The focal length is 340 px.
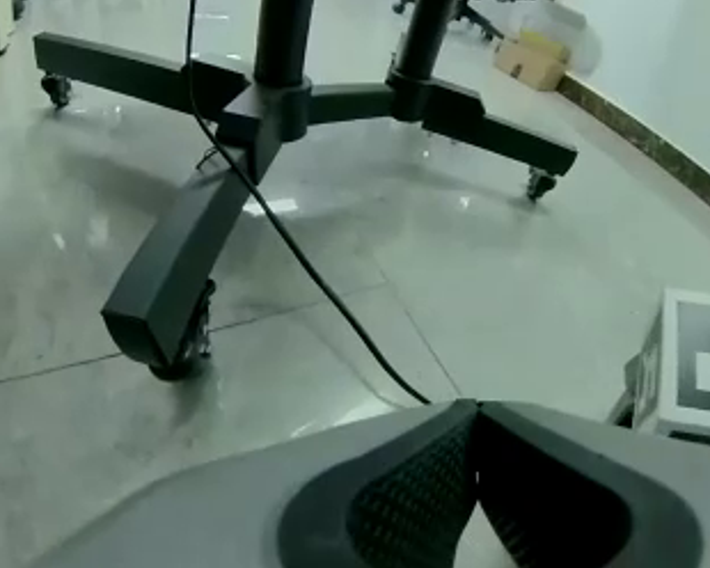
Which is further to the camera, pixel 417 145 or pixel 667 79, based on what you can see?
pixel 667 79

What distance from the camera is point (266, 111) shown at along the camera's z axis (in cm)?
28.0

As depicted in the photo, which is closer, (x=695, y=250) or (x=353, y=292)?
(x=353, y=292)

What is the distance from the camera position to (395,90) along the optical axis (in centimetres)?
41.2

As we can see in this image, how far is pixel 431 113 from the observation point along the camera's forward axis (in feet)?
1.421

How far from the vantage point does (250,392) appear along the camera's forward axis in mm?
267

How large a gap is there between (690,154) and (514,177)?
939 mm

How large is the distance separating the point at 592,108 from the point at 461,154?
3.395 feet

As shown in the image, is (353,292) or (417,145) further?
(417,145)

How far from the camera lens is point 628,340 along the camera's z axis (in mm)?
340

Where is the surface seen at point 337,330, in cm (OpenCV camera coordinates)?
(-1.5, 4.1, 31.0)

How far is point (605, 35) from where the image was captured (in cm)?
91.7

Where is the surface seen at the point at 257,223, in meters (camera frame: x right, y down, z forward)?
(-0.105, -0.062, 0.379)

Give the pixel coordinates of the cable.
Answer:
[303, 262]

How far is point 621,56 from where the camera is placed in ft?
2.929

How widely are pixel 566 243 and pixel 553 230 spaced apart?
32 millimetres

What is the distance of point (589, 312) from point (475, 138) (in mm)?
291

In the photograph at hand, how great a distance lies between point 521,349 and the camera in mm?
320
